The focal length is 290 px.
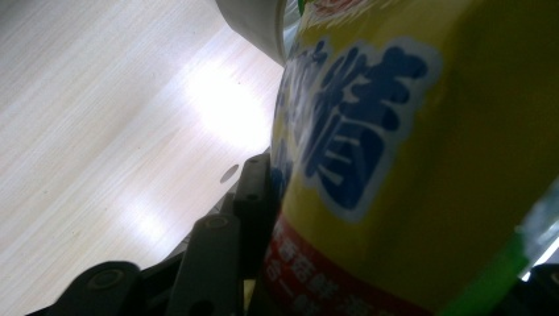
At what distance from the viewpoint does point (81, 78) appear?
0.615ft

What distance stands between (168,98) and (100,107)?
0.194 ft

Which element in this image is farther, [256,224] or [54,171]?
[54,171]

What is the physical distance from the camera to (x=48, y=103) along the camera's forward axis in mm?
185

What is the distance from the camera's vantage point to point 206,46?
25.3 centimetres

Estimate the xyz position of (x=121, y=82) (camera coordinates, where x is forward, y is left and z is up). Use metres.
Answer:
(0.214, 0.118, 0.057)

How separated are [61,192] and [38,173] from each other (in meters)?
0.04

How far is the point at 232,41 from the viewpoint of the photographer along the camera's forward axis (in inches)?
10.78

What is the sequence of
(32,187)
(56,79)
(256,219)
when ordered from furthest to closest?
(32,187), (56,79), (256,219)

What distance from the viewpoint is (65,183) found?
0.827 feet

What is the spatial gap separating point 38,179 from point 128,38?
0.14 metres

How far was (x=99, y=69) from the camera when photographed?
0.19 metres

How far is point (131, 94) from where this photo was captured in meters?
0.23

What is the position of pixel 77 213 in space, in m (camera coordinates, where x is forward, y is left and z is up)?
(0.290, 0.206, -0.057)

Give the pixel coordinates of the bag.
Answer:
[401,150]

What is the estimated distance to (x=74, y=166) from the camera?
243 millimetres

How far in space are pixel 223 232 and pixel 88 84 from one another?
177 mm

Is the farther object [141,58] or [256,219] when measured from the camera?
[141,58]
